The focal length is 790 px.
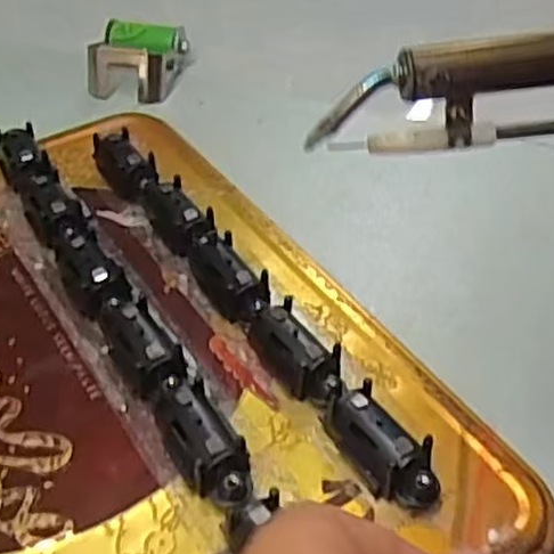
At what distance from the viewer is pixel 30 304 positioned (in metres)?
0.254

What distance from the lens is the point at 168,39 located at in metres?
0.383

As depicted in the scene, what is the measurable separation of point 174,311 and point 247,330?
0.083 ft

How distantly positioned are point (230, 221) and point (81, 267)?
0.060m

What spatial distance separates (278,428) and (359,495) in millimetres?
30

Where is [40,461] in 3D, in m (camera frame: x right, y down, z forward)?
(-0.063, 0.049, 0.213)

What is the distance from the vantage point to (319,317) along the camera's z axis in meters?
0.253

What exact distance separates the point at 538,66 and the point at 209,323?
122 mm

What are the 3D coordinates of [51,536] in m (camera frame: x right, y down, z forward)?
(-0.056, 0.064, 0.198)

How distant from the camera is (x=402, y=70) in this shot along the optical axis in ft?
0.617

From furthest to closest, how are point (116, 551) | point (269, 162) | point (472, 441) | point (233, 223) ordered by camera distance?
point (269, 162)
point (233, 223)
point (472, 441)
point (116, 551)

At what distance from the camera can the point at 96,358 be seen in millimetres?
237

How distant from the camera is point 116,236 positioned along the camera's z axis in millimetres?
279

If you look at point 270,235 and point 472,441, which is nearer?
point 472,441

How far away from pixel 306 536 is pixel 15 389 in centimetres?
13.7

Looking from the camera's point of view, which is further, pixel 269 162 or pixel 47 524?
pixel 269 162

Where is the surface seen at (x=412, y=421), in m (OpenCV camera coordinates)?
(0.038, 0.041, 0.225)

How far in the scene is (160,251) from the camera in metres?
0.274

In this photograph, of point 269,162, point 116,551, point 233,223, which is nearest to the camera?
point 116,551

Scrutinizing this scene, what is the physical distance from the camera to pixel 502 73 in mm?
187

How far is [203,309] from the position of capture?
0.831 feet

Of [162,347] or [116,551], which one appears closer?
[116,551]

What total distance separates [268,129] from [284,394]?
164 mm
